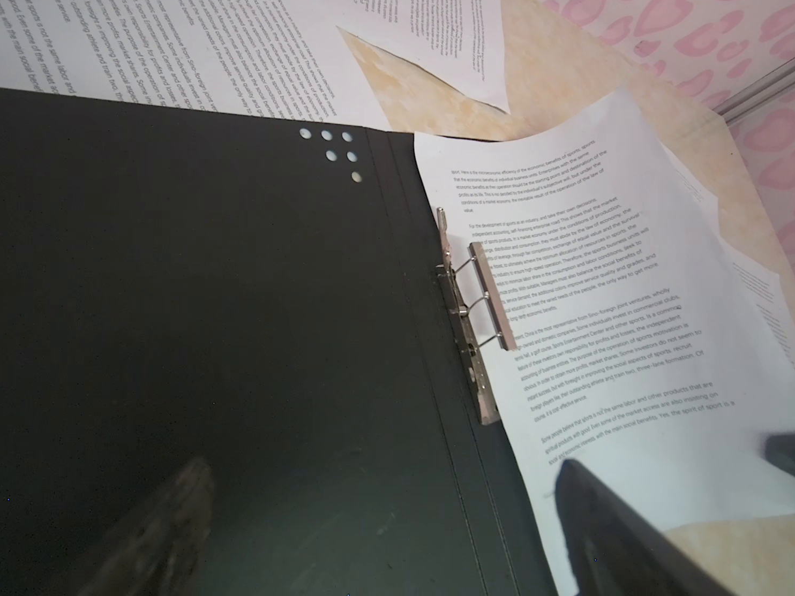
(1) which way should the gripper go, right or left, to give the paper near (209,32) more room? Return JSON.
Solution: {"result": "right"}
(2) In the direction the gripper is pointing, would moving 15 cm leave the fingertips short of the paper near (209,32)? Return JSON.
Solution: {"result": true}
